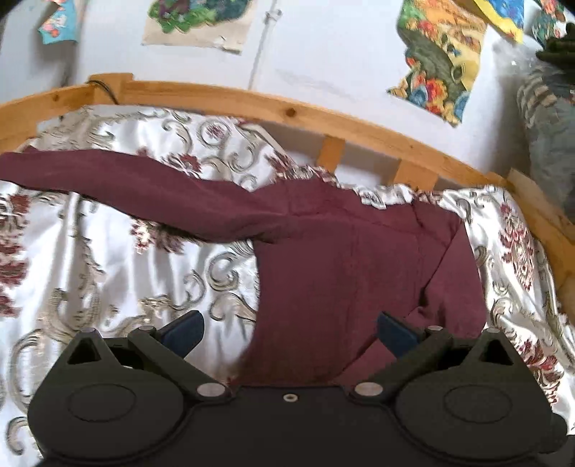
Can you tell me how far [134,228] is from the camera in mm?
270

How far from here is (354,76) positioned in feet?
1.64

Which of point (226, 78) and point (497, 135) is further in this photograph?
point (497, 135)

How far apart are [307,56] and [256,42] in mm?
114

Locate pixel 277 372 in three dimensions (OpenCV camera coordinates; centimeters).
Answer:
(-1.2, 11.2, 22.6)

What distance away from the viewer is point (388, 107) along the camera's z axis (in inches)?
21.19

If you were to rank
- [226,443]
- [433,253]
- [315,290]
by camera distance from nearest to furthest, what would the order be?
[226,443] → [315,290] → [433,253]

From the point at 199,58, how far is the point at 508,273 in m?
0.77

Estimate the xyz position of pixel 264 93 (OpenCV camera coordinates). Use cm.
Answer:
(-5.8, -34.0, 51.7)

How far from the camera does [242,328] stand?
0.872 feet

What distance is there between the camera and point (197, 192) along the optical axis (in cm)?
33.1

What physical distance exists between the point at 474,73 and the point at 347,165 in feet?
1.49

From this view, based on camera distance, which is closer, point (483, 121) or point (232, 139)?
point (232, 139)

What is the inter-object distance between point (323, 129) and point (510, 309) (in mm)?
494

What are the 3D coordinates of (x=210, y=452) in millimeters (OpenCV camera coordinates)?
(-16, 39, 39)

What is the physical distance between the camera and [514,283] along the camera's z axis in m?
0.38

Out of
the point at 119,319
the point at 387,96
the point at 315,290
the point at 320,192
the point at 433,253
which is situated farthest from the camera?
the point at 387,96

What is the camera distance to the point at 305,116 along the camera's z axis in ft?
1.62

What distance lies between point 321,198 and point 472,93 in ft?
1.74

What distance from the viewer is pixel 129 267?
0.25 meters

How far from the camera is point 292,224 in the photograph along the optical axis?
1.246 feet

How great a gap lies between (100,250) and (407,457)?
29.8 cm

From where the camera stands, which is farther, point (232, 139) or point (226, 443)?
point (232, 139)
